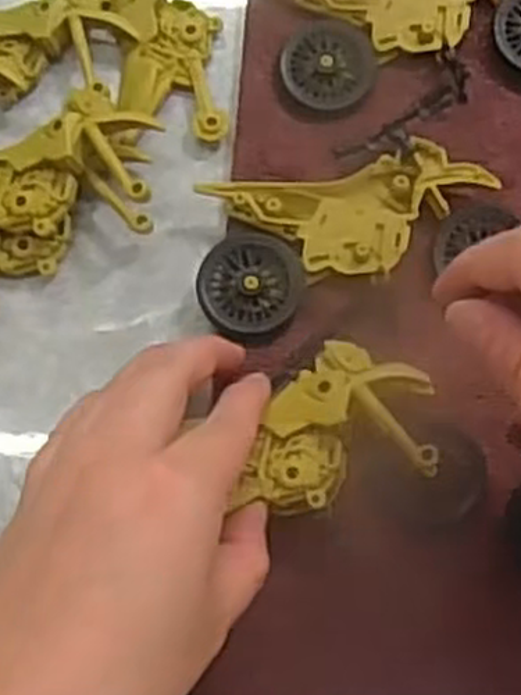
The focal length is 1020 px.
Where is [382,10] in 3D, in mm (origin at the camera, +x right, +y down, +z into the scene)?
(48, -131, 400)

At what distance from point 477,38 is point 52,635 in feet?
0.905

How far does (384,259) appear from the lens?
1.202ft

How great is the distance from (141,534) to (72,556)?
18 millimetres

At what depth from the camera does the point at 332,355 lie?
341mm

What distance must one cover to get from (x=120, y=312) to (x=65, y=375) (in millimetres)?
31

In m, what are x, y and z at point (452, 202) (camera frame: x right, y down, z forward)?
(0.071, -0.053, 0.373)

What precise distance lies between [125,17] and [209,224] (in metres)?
0.090

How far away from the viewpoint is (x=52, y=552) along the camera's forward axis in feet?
0.880

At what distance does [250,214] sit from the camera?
0.375 metres

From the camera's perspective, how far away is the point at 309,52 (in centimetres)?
39.6

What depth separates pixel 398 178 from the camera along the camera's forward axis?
37.5 centimetres

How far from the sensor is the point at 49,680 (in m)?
0.248

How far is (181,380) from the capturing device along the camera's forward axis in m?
0.314

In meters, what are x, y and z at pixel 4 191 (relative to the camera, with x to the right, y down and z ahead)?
(-0.092, -0.056, 0.378)

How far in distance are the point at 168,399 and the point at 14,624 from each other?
0.262 feet

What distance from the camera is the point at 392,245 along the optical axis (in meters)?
0.368
